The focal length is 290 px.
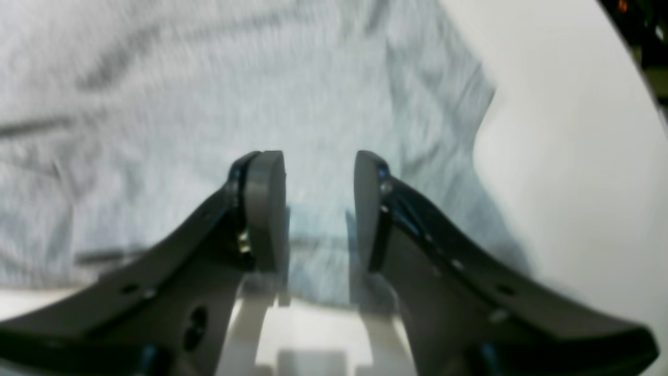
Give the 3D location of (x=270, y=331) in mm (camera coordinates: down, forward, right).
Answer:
(67, 133, -30)

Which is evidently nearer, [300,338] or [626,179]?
[300,338]

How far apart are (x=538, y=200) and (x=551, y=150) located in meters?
0.041

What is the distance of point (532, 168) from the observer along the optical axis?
0.182 metres

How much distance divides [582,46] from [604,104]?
57 mm

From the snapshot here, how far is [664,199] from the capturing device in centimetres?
19.1

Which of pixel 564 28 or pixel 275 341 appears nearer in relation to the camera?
pixel 275 341

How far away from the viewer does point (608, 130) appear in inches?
8.07

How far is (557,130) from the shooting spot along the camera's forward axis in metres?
0.197

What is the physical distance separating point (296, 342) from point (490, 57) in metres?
0.229

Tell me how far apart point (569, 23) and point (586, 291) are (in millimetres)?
224

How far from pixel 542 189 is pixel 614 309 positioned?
0.247 ft

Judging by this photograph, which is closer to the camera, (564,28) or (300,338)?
(300,338)

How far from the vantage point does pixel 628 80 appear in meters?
0.229

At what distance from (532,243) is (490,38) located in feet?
0.512

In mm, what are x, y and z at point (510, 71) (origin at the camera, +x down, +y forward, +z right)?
(-86, 209, 129)

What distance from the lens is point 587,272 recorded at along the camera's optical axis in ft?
0.531

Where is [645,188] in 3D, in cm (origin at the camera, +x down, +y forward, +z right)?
(0.0, 19.1, 21.2)

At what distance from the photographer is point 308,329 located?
13.6cm

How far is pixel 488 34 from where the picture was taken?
8.64 inches

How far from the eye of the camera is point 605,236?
173 mm
